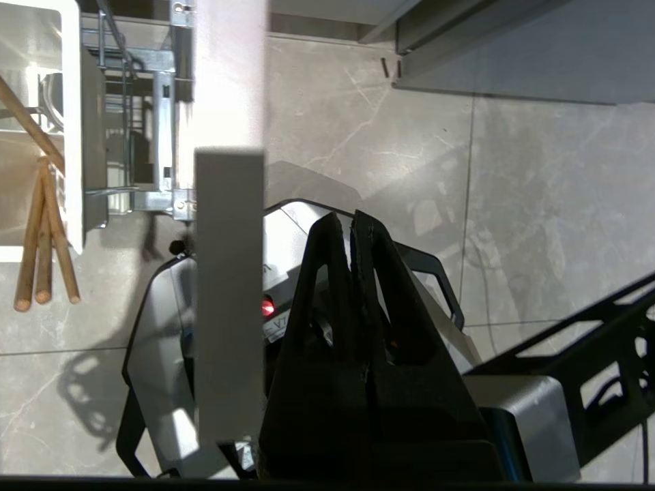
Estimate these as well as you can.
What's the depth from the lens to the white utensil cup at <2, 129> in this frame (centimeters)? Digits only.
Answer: 30.3
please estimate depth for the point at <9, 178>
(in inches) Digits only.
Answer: 12.2
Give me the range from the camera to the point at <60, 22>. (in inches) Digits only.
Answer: 11.6
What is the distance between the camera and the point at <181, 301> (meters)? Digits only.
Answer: 0.652
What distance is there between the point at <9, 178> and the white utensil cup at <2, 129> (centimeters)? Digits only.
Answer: 3.5
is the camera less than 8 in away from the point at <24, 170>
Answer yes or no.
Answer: No
